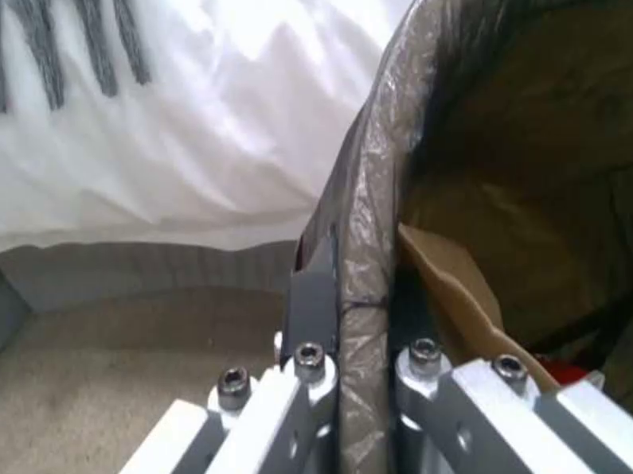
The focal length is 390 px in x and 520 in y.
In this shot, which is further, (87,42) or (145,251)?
(145,251)

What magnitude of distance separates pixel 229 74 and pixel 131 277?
1.721 ft

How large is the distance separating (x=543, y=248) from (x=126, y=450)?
0.650 m

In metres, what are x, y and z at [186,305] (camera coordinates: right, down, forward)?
(-0.265, 0.105, 0.788)

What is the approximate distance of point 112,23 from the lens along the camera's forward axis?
36.0cm

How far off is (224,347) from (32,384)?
0.360 metres

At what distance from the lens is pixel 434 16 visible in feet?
0.413

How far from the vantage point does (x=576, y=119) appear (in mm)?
197

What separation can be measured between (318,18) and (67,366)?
2.263ft

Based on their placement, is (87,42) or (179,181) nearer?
(87,42)

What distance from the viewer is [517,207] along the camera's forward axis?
23.6 cm

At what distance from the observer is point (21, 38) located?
37.2cm

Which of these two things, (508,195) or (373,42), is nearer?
(508,195)

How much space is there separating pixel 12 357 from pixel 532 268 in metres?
0.897

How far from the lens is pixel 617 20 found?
0.520 feet

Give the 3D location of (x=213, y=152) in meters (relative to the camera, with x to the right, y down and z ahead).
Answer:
(-0.111, -0.068, 0.419)

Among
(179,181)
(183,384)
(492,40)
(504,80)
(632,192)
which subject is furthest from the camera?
(183,384)

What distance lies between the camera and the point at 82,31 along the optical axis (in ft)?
1.198

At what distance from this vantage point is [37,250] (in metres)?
0.710

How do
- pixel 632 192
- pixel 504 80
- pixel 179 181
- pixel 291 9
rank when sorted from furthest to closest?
pixel 179 181, pixel 291 9, pixel 632 192, pixel 504 80

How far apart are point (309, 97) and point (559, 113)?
0.231 metres

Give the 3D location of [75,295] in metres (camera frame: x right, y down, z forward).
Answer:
(-0.495, 0.090, 0.787)

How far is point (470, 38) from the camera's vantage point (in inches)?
5.36
